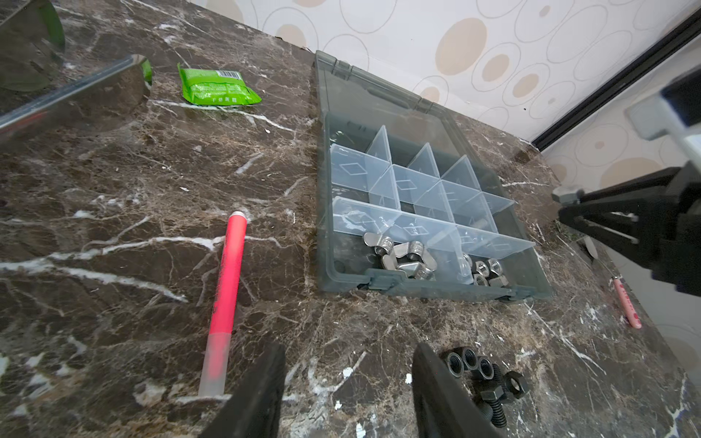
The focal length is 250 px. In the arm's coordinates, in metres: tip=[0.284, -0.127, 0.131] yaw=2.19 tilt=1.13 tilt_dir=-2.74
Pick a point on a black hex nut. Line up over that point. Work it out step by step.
Black hex nut: pixel (517, 384)
Spot straight below the gripper: (278, 382)
Offset right in the image ≈ 0.246 m
Offset up in the image ≈ 0.002 m
Image right, in the arm's axes = (cos(yaw), sin(yaw)) = (cos(2.19), sin(2.19)) = (-0.580, 0.814)
Image up, in the arm's axes = (-sin(yaw), cos(yaw)) = (-0.814, -0.580)
Move = offset right × image right + offset up × image up = 0.246 × (-0.580, 0.814) + 0.002 × (-0.814, -0.580) = (-0.144, 0.199) m
Target = tip + move = (0.284, -0.127) + (-0.144, 0.199) = (0.140, 0.072) m
Length of the move = √((-0.144)² + 0.199²) = 0.246 m
Lined up before moving (within 0.02 m)? 0.246 ≥ 0.02, so no
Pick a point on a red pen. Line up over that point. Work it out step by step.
Red pen: pixel (213, 377)
Spot straight below the gripper: (278, 382)
Offset right in the image ≈ -0.045 m
Offset up in the image ≈ 0.002 m
Image right, in the arm's axes = (cos(yaw), sin(yaw)) = (cos(2.19), sin(2.19)) = (-0.580, 0.814)
Image up, in the arm's axes = (-sin(yaw), cos(yaw)) = (-0.814, -0.580)
Move = offset right × image right + offset up × image up = -0.045 × (-0.580, 0.814) + 0.002 × (-0.814, -0.580) = (0.024, -0.038) m
Target = tip + move = (0.284, -0.127) + (0.024, -0.038) = (0.308, -0.165) m
Length of the move = √(0.024² + (-0.038)²) = 0.045 m
Lined up before moving (within 0.02 m)? 0.045 ≥ 0.02, so no
